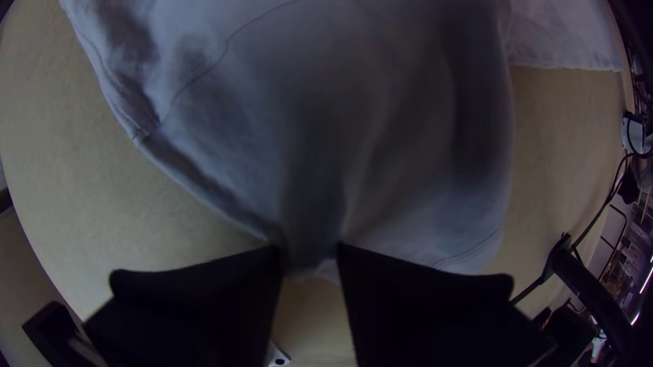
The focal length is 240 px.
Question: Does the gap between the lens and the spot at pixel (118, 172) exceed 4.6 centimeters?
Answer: yes

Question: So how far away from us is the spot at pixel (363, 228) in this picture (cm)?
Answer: 11.2 centimeters

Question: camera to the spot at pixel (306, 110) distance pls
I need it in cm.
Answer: 8.9 centimeters

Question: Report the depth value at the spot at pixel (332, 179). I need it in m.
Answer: 0.101 meters

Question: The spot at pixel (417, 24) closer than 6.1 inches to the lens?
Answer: yes

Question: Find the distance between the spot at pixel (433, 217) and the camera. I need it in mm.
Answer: 115 millimeters

